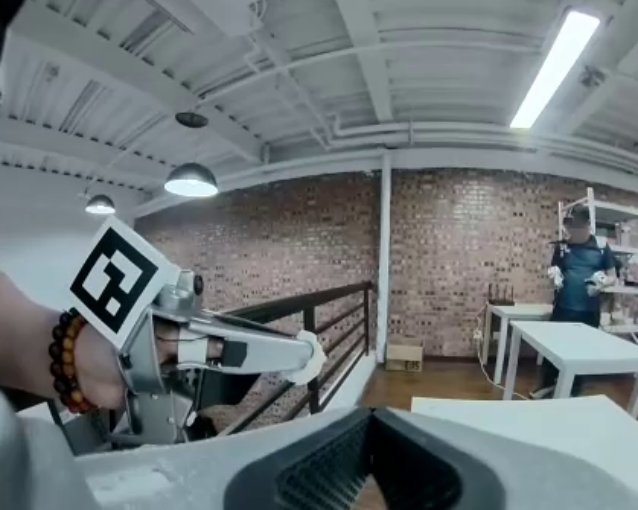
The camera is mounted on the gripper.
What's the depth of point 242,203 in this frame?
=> approx. 3.410 m
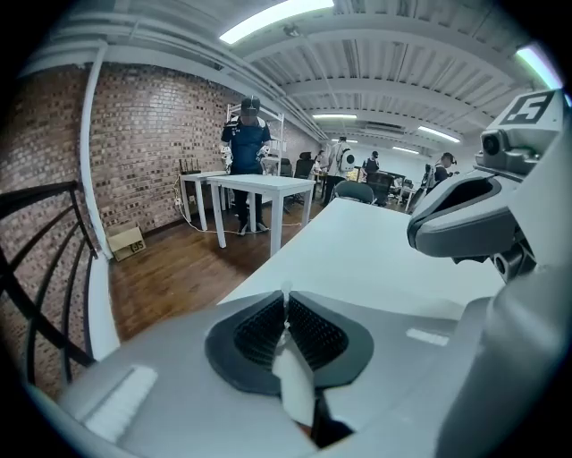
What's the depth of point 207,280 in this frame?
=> approx. 1.012 m
